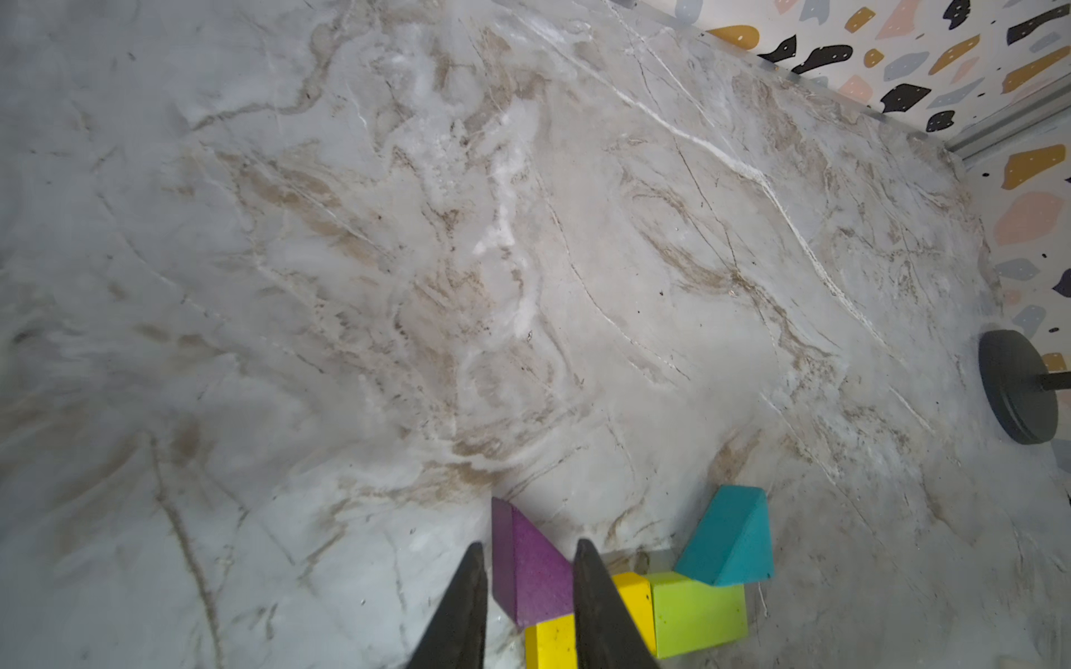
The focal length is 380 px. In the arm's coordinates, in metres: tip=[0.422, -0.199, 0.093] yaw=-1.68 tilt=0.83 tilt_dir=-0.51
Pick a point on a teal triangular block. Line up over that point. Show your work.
Teal triangular block: pixel (727, 556)
Going straight down, the gripper lands at: (457, 518)
Offset right in the image ~ 0.129 m
Offset up in the image ~ -0.020 m
Image right, in the arm's axes = (cos(yaw), sin(yaw)) = (cos(-1.68), sin(-1.68)) = (-0.109, -0.994)
Image up, in the arm's axes = (-sin(yaw), cos(yaw)) = (0.994, -0.109)
Move = offset right * image right + offset up * image up = 0.129 * (-0.109, -0.994) + (-0.020) * (0.994, -0.109) = (-0.034, -0.126) m
New position = tip + move = (0.422, -0.199) + (-0.034, -0.126) = (0.388, -0.325) m
Length of the move = sqrt((-0.034)**2 + (-0.126)**2) = 0.131 m
Already lined up (within 0.02 m)? 0.131 >= 0.02, so no
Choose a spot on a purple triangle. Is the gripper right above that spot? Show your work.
Purple triangle: pixel (530, 567)
Going straight down, the gripper lands at: (457, 518)
Offset right in the image ~ 0.022 m
Offset up in the image ~ -0.015 m
Image right, in the arm's axes = (cos(yaw), sin(yaw)) = (cos(-1.68), sin(-1.68)) = (-0.109, -0.994)
Image up, in the arm's axes = (-sin(yaw), cos(yaw)) = (0.994, -0.109)
Move = offset right * image right + offset up * image up = 0.022 * (-0.109, -0.994) + (-0.015) * (0.994, -0.109) = (-0.017, -0.020) m
New position = tip + move = (0.422, -0.199) + (-0.017, -0.020) = (0.405, -0.219) m
Length of the move = sqrt((-0.017)**2 + (-0.020)**2) = 0.026 m
Lined up (within 0.02 m)? 0.026 >= 0.02, so no
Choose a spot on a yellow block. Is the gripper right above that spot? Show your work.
Yellow block: pixel (548, 637)
Going straight down, the gripper lands at: (457, 518)
Offset right in the image ~ 0.037 m
Offset up in the image ~ -0.044 m
Image right, in the arm's axes = (cos(yaw), sin(yaw)) = (cos(-1.68), sin(-1.68)) = (-0.109, -0.994)
Image up, in the arm's axes = (-sin(yaw), cos(yaw)) = (0.994, -0.109)
Move = offset right * image right + offset up * image up = 0.037 * (-0.109, -0.994) + (-0.044) * (0.994, -0.109) = (-0.048, -0.032) m
New position = tip + move = (0.422, -0.199) + (-0.048, -0.032) = (0.374, -0.231) m
Length of the move = sqrt((-0.048)**2 + (-0.032)**2) = 0.058 m
Lined up (within 0.02 m)? 0.058 >= 0.02, so no
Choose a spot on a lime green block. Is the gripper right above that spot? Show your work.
Lime green block: pixel (700, 614)
Going straight down, the gripper lands at: (457, 518)
Offset right in the image ~ 0.122 m
Offset up in the image ~ -0.047 m
Image right, in the arm's axes = (cos(yaw), sin(yaw)) = (cos(-1.68), sin(-1.68)) = (-0.109, -0.994)
Image up, in the arm's axes = (-sin(yaw), cos(yaw)) = (0.994, -0.109)
Move = offset right * image right + offset up * image up = 0.122 * (-0.109, -0.994) + (-0.047) * (0.994, -0.109) = (-0.060, -0.116) m
New position = tip + move = (0.422, -0.199) + (-0.060, -0.116) = (0.362, -0.315) m
Length of the move = sqrt((-0.060)**2 + (-0.116)**2) = 0.131 m
Lined up (within 0.02 m)? 0.131 >= 0.02, so no
